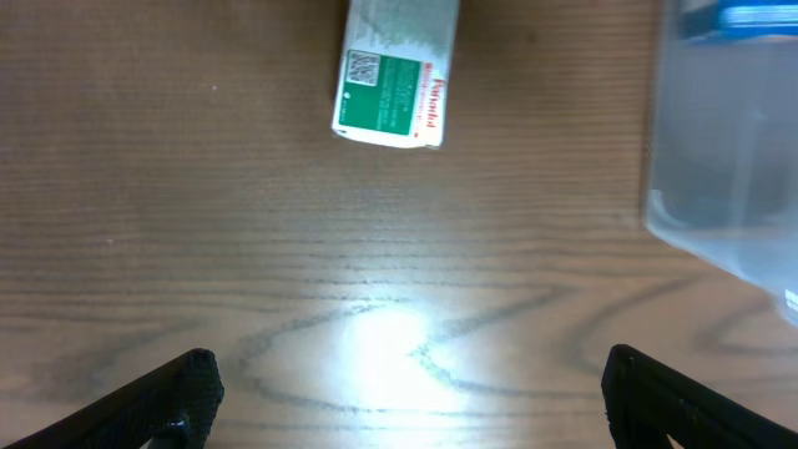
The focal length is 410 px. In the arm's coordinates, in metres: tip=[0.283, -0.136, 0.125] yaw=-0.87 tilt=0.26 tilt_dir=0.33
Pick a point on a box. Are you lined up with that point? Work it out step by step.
Box: pixel (400, 30)
Where the gripper would land: (377, 233)
Error right in the picture ~ 0.010 m
Error up in the picture ~ 0.100 m
Picture right, in the arm's axes = (cos(yaw), sin(yaw)) = (cos(-0.87), sin(-0.87)) = (0.645, -0.764)
Picture up, in the arm's axes = (-sin(yaw), cos(yaw)) = (0.764, 0.645)
Move = error right * picture right + error up * picture up = 0.010 * (0.645, -0.764) + 0.100 * (0.764, 0.645) = (0.083, 0.057) m
Target = tip + move = (0.283, -0.136) + (0.083, 0.057) = (0.366, -0.079) m
Length of the move = sqrt(0.083**2 + 0.057**2) = 0.101 m
Lined up (within 0.02 m)? 0.101 >= 0.02, so no
